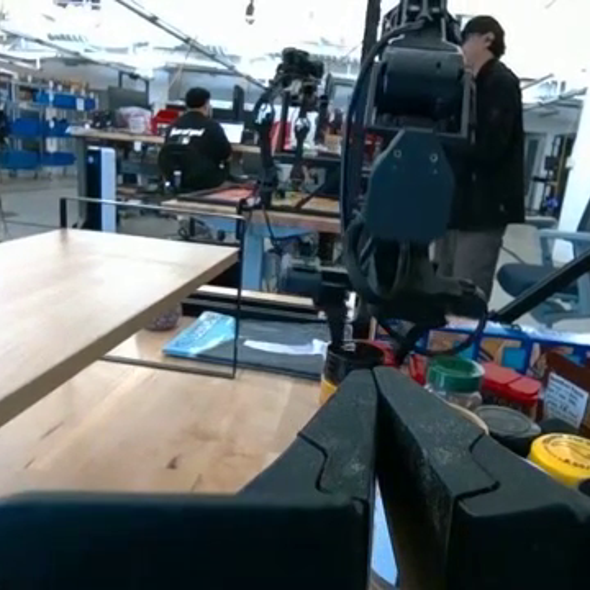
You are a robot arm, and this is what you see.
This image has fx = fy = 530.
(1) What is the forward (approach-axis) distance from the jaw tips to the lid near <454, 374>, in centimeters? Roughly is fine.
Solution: 25 cm.
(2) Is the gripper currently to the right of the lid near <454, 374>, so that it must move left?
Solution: No.
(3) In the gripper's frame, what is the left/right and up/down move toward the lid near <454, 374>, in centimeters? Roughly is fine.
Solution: Right 9 cm, then down 13 cm.
